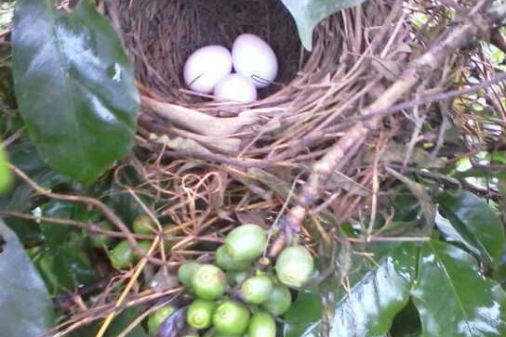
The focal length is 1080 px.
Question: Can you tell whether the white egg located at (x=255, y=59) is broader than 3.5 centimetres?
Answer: No.

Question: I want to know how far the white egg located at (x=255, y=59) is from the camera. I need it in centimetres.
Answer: 45.2 centimetres.

